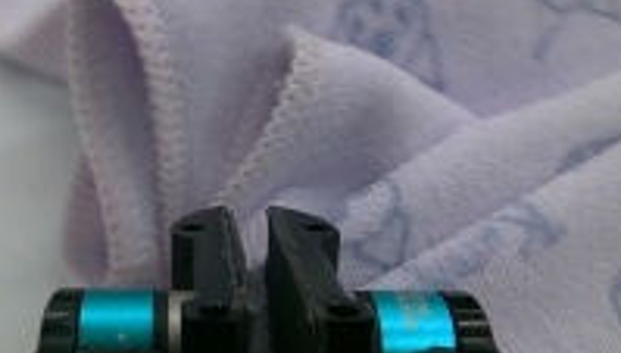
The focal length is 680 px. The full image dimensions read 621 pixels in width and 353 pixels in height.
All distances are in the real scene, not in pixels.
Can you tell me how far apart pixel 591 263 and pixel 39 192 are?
0.11 metres

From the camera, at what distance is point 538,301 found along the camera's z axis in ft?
0.37

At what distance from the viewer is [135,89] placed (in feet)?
0.39

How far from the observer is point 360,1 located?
154 mm

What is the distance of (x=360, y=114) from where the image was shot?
0.13m

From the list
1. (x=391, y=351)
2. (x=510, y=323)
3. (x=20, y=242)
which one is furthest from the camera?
(x=20, y=242)

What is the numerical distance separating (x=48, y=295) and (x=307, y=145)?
0.06m

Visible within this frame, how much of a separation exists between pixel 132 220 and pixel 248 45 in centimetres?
4.2

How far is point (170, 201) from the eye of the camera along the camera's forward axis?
110 mm

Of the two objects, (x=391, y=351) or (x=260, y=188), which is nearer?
(x=391, y=351)

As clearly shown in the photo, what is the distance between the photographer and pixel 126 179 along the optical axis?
0.11m

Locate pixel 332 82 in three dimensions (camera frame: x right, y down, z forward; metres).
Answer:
(0.003, -0.016, 0.124)

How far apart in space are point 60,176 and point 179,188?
1.98 inches

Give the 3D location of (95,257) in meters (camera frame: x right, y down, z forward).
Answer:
(-0.043, 0.016, 0.130)

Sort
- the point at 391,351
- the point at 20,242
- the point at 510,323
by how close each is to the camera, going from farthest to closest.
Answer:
the point at 20,242
the point at 510,323
the point at 391,351

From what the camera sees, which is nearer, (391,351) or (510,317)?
(391,351)

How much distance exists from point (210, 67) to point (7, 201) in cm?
5.7

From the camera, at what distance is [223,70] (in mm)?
125

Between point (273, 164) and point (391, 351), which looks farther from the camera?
point (273, 164)

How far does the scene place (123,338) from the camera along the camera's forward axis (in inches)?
3.02

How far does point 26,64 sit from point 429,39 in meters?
0.10

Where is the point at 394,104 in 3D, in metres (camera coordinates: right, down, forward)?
(0.015, -0.013, 0.133)

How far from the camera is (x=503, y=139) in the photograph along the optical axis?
0.452ft
